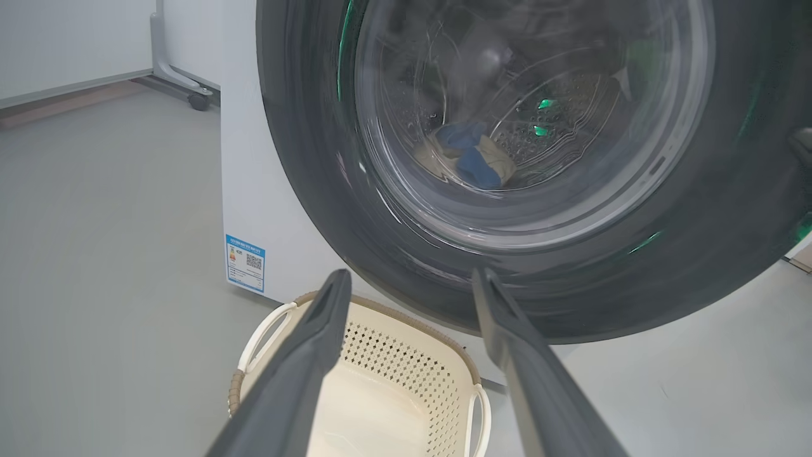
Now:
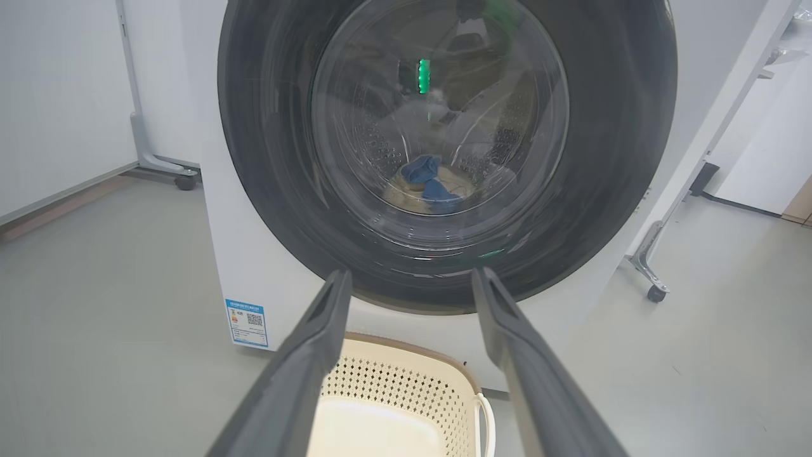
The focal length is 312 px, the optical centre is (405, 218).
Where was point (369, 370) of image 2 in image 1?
[365, 337]
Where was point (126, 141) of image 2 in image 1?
[142, 45]
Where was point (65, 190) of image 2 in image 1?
[70, 86]
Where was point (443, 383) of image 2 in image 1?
[439, 365]
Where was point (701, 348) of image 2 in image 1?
[693, 377]
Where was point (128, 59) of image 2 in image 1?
out of view
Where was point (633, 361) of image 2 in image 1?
[625, 376]
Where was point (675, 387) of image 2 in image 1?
[662, 410]
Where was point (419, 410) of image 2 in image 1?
[408, 385]
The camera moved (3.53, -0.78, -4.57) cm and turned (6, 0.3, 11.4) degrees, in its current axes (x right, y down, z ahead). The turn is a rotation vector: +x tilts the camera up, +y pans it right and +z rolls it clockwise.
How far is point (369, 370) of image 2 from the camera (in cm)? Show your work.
Match in image 1: (365, 337)
Lens distortion: small
With the camera's turn undone = (365, 337) rotated by (-6, -0.3, -11.4) degrees = (390, 382)
Parallax in x = 390 - 369 = 21 px
Pixels from centre = 390 - 405 = -15 px
Depth = (focal length × move right - pixels from centre × move ahead) / parallax = (312 × 3.53 - (-15) × (-4.57)) / 21 = (1101.36 - 68.55) / 21 = 1032.81 / 21 = 49.2 cm
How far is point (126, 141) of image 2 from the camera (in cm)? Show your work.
Match in image 1: (142, 45)
Lens distortion: too large to triangulate
Depth ≈ 85.5 cm
